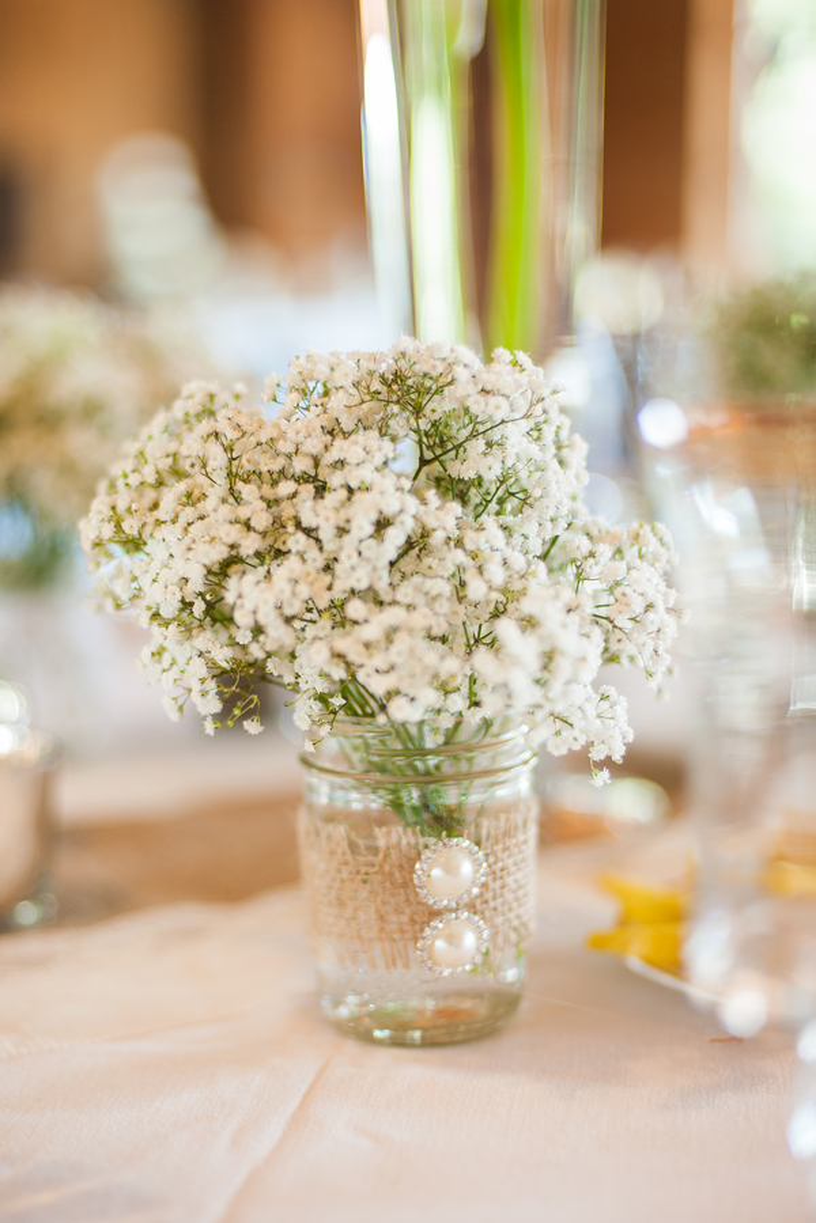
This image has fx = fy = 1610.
- Set the gripper width for the white pearl embellishment at x=449, y=873: how wide is it?
a: 4.2 centimetres
b: 2.3 centimetres
- b
- the depth at the white pearl embellishment at x=449, y=873?
a: 25.5 centimetres
b: 13.3 centimetres
c: 48.6 centimetres
- c
